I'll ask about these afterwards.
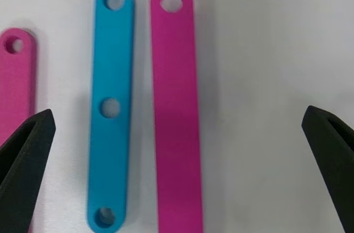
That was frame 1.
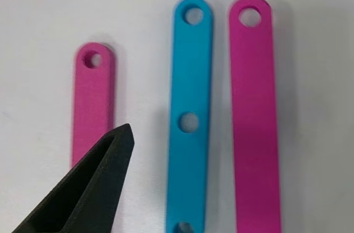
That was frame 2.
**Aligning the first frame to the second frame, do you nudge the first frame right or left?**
Right

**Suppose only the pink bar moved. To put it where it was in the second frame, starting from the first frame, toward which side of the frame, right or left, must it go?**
Right

